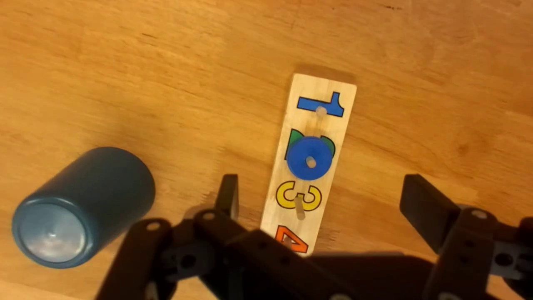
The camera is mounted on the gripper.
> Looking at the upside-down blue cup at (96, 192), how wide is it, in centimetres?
6.1 cm
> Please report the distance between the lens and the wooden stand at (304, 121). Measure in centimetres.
26.4 cm
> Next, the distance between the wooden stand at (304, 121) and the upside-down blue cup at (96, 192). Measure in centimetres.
16.8 cm
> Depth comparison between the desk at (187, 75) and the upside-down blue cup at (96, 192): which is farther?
the desk
